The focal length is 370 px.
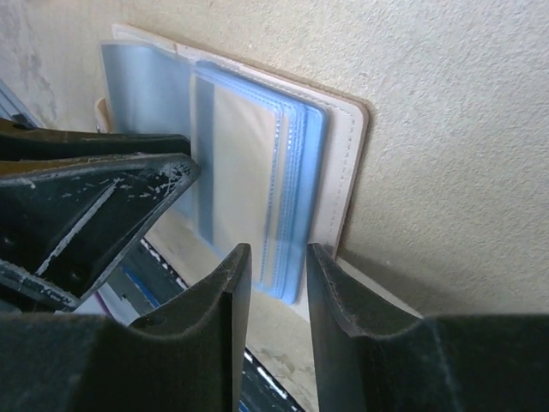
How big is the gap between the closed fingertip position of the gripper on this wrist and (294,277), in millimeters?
25

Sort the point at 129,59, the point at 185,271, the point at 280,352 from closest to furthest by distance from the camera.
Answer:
the point at 129,59 < the point at 280,352 < the point at 185,271

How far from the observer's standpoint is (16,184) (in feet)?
0.468

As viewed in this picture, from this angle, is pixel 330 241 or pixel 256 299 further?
pixel 256 299

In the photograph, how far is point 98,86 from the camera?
0.841 feet

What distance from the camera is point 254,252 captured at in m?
0.181

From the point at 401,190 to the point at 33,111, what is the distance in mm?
411

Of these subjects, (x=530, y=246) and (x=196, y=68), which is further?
(x=196, y=68)

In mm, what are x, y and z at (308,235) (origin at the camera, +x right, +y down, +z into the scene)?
(14, 12, 155)

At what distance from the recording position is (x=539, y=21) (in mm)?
81

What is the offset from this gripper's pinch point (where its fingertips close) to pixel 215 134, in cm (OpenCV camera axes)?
(-2.8, -5.0, 2.0)

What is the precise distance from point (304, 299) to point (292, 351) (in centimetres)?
4.9

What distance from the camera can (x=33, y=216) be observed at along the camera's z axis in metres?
0.154

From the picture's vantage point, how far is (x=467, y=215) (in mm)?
108

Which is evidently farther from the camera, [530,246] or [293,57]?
[293,57]

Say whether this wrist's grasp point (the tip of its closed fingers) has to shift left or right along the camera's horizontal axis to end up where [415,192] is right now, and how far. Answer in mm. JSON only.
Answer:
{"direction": "right", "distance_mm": 43}

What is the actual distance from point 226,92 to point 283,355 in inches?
5.89

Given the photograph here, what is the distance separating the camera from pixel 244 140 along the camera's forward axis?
0.520ft

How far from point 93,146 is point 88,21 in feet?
0.348

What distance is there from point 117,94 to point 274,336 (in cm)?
16.2

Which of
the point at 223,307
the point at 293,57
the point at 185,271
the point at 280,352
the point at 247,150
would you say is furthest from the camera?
the point at 185,271

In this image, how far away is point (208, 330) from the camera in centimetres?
6.6

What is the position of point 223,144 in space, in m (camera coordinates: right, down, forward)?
(-0.023, -0.028, 0.169)

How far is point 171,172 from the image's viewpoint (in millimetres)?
165

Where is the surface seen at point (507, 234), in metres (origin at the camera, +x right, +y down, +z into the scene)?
(0.065, 0.008, 0.102)

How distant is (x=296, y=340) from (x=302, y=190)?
9.5 centimetres

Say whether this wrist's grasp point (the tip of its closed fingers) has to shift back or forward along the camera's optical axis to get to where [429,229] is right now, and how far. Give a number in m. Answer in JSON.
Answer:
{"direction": "back", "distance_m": 0.031}
